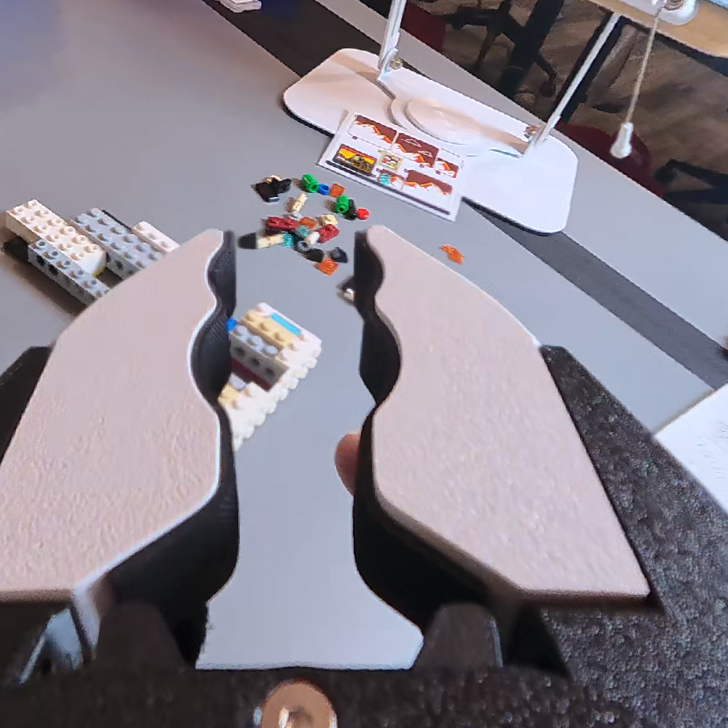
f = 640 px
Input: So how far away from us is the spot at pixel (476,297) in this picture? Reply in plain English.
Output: It's about 10.7 centimetres away.
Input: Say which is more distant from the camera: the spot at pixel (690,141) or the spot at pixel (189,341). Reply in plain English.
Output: The spot at pixel (690,141) sits farther back.
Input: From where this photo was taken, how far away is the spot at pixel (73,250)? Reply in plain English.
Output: 27.4 centimetres.
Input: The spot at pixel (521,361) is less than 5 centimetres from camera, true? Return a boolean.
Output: False
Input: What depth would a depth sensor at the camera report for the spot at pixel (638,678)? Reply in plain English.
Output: The spot at pixel (638,678) sits about 6.3 centimetres away.
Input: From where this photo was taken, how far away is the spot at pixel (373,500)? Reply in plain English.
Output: 7.5 centimetres.
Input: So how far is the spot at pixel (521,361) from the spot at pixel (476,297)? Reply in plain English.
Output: Around 1.6 centimetres, point to point.
